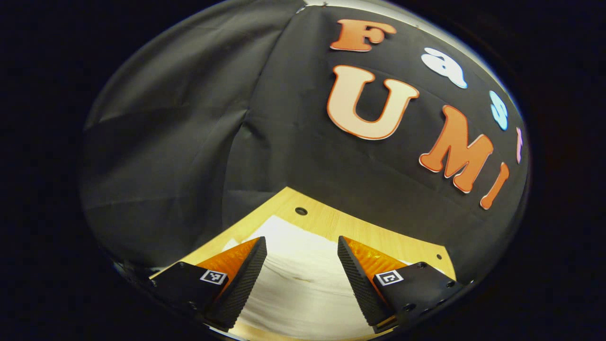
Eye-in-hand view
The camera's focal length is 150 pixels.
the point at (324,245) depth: 0.484m
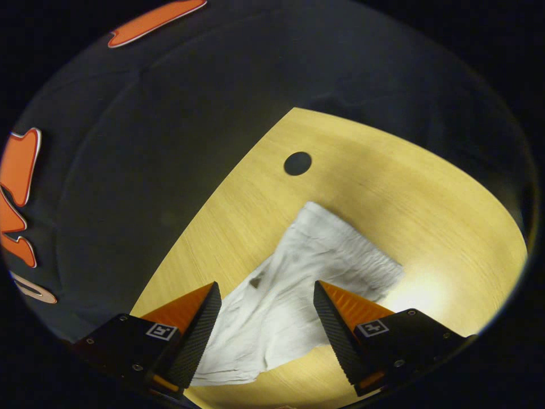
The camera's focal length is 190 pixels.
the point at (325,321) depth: 0.096m
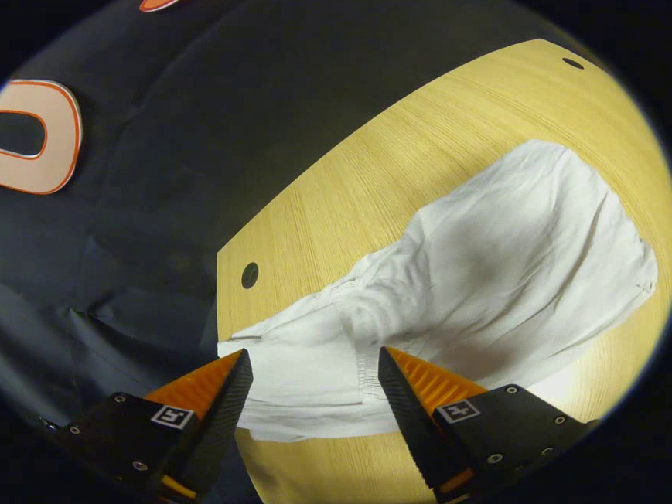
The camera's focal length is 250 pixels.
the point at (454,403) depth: 0.072m
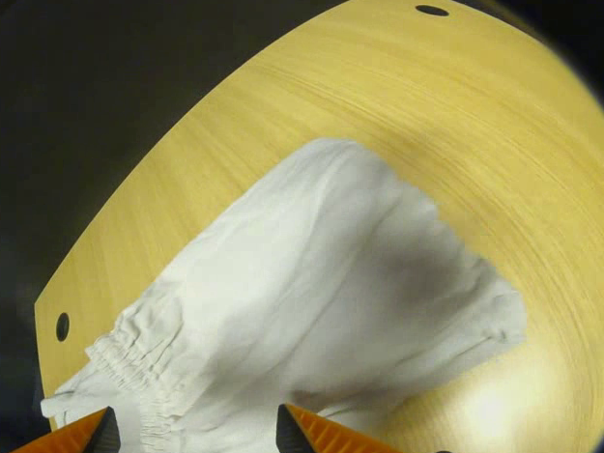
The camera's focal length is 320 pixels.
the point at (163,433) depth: 0.171m
